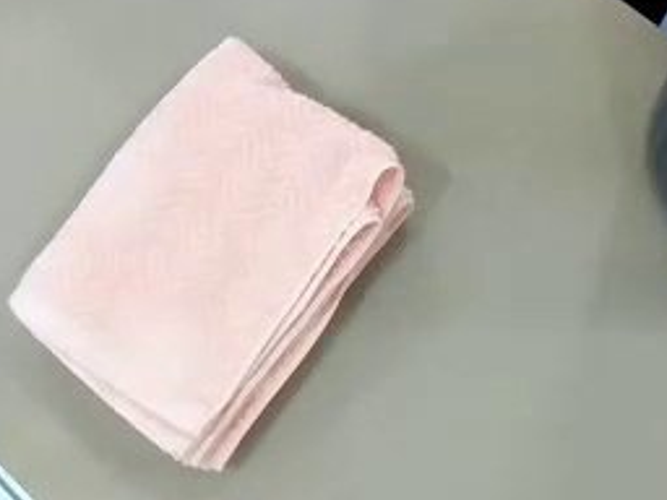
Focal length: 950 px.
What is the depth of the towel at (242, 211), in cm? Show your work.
Physical span ≈ 25.3 cm
Edge pixels: (103, 397), (322, 105)
Span in the image = √((322 − 103)² + (397 − 105)²) = 365 px
Depth = focal length × physical span / span in the image = 950 × 25.3 / 365 = 65.8 cm
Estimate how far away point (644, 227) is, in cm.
69.5
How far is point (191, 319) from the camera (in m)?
0.63
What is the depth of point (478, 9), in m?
0.73
